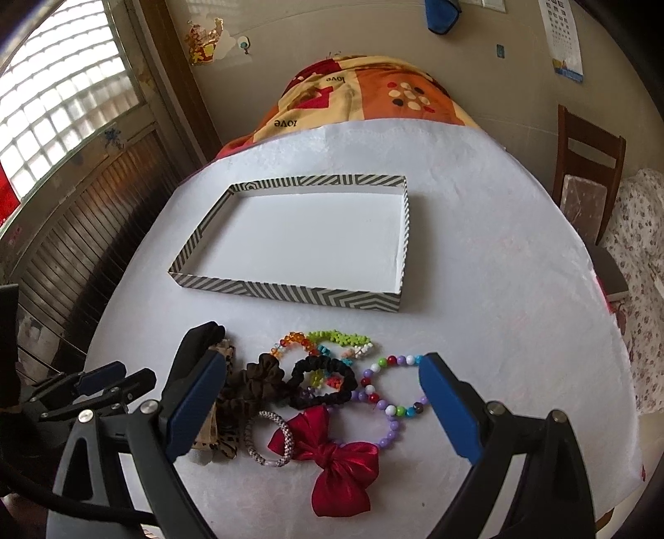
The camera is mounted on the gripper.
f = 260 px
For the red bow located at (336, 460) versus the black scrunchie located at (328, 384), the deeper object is the black scrunchie.
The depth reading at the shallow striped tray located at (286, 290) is twenty-eight centimetres.
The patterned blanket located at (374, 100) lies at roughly forty-nine centimetres from the camera.
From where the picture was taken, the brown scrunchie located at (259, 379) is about twenty-two centimetres away.
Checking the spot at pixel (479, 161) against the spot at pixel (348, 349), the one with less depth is the spot at pixel (348, 349).
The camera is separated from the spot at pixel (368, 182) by thirty-nine centimetres.
